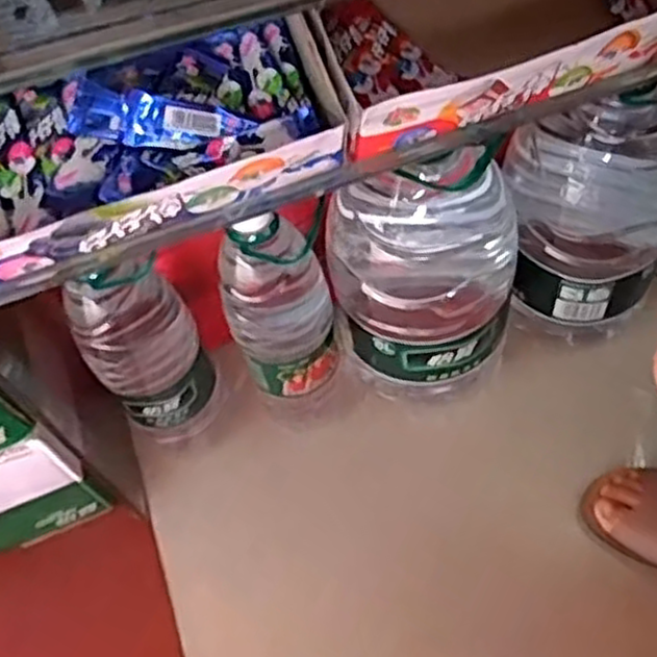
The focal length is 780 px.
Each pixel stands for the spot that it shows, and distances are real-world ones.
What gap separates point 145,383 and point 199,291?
5.32 inches

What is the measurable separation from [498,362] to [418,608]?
25.0cm

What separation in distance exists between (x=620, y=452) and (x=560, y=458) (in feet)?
0.194

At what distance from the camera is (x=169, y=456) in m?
0.822

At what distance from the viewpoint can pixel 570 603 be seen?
716mm

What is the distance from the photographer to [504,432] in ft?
2.562

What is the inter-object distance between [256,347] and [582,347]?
0.355 metres

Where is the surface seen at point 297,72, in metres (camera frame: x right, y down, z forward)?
(-0.018, -0.167, 0.494)

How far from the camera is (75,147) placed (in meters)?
0.460

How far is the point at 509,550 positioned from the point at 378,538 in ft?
0.410

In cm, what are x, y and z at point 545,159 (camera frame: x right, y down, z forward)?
(18.5, -14.4, 63.1)

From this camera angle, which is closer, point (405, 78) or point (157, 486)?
point (405, 78)

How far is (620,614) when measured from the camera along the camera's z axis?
2.313 feet

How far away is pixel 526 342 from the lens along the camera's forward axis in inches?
32.20

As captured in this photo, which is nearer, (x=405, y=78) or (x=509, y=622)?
(x=405, y=78)

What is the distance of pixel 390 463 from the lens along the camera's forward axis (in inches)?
31.17

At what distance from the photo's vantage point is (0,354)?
26.29 inches

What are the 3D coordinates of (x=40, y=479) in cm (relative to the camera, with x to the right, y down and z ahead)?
(-23.8, 12.2, 70.8)

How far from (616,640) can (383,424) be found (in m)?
0.288

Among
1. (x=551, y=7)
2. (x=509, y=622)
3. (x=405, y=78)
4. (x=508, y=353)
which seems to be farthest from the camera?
(x=508, y=353)

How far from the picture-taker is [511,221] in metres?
0.640

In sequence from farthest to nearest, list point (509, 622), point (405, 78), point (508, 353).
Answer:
1. point (508, 353)
2. point (509, 622)
3. point (405, 78)
